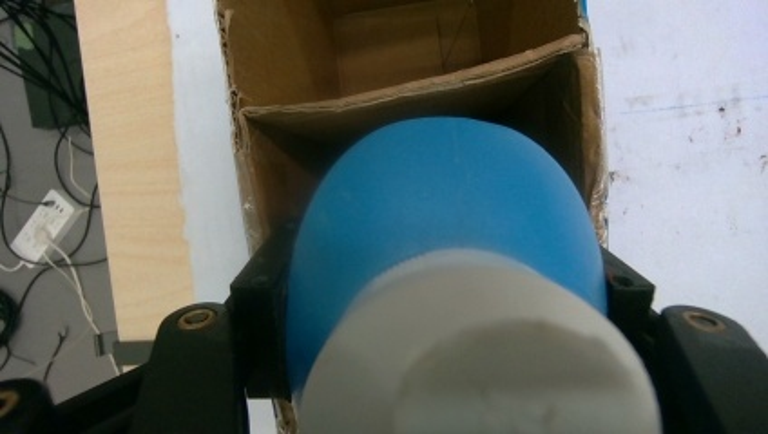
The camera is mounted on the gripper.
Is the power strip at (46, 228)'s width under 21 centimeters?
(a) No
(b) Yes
(b)
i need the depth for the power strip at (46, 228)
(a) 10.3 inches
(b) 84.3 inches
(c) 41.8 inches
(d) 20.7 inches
(c)
